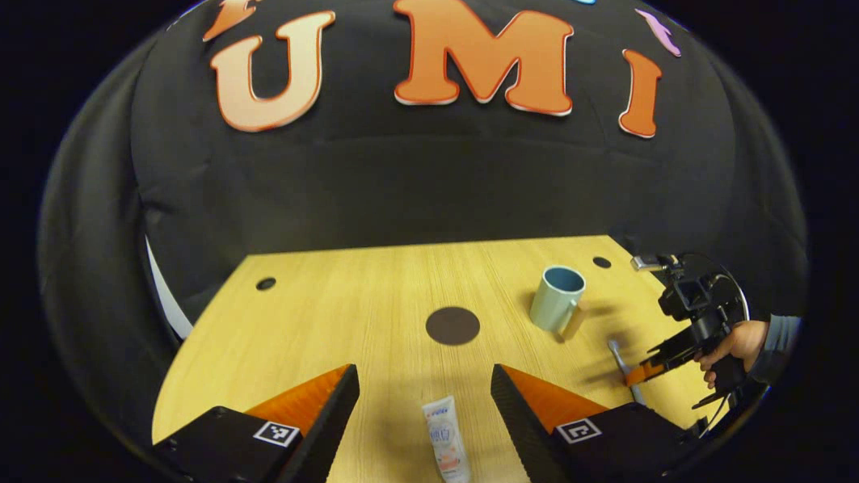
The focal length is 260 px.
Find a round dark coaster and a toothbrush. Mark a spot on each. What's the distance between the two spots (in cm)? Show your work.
Round dark coaster: pixel (452, 325), depth ≈ 42.1 cm
Toothbrush: pixel (625, 369), depth ≈ 27.8 cm
Offset across the image ≈ 28.4 cm
Depth offset = 42.1 − 27.8 = 14.3 cm
Distance = √(offset across the image² + depth offset²) = √(28.4² + 14.3²) = 31.8 cm
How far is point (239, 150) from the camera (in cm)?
42.4
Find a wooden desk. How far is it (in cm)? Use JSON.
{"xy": [342, 316], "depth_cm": 44.3}
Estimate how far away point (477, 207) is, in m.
0.559
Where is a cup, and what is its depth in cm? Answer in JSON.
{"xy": [557, 299], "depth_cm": 35.8}
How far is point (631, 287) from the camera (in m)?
0.440
